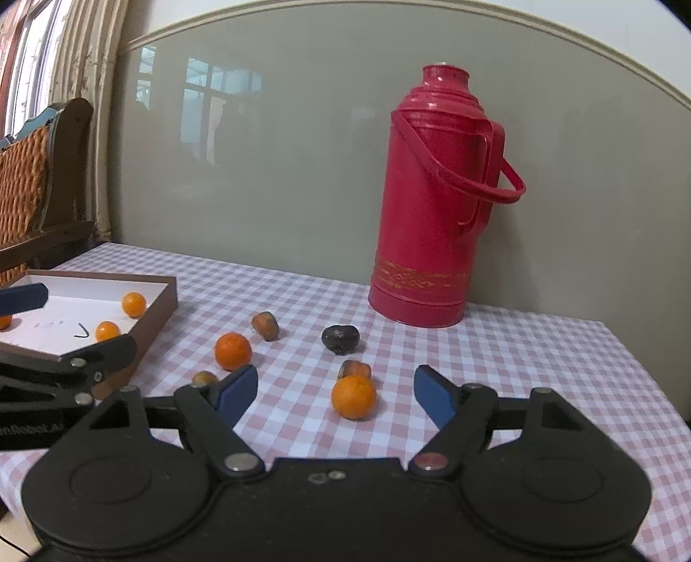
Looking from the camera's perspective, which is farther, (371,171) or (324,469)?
(371,171)

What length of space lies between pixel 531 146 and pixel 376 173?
0.28m

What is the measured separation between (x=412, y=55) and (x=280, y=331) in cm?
49.2

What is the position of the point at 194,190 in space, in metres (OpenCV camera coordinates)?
(-0.310, -0.219, 0.615)

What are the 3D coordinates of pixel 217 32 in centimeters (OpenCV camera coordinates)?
(-25.7, -55.1, 47.4)

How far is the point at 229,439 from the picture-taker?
0.06 meters

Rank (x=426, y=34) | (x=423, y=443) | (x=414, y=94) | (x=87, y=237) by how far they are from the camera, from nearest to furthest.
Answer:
1. (x=423, y=443)
2. (x=414, y=94)
3. (x=426, y=34)
4. (x=87, y=237)

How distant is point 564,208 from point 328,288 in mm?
443

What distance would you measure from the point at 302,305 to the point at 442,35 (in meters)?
0.52

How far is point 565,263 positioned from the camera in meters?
0.48

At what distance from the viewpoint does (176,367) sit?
298 mm

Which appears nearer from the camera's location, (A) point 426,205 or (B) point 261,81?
(A) point 426,205

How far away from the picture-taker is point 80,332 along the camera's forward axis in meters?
0.31

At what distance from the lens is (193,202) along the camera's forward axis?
24.60 inches

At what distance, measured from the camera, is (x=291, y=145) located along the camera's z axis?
1.756 ft

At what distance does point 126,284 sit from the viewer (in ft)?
1.28

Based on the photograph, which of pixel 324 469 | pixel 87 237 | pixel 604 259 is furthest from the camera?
pixel 87 237

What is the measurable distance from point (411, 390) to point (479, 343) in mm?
152

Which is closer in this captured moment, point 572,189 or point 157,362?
point 157,362

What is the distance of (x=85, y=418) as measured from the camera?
6.1 centimetres

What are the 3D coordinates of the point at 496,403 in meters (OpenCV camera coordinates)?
(0.046, 0.032, 0.082)

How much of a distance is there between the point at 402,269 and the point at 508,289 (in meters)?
0.24

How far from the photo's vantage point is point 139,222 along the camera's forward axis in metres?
0.68
